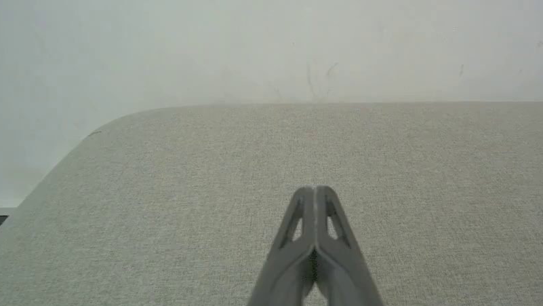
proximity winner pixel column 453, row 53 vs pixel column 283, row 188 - Pixel column 283, row 188.
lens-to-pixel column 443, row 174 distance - 265 mm.
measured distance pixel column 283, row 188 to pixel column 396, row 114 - 173 mm.
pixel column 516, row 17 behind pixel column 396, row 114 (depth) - 105 mm.
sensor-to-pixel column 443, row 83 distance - 550 mm.
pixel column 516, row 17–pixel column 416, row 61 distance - 170 mm.
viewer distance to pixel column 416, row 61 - 536 mm.
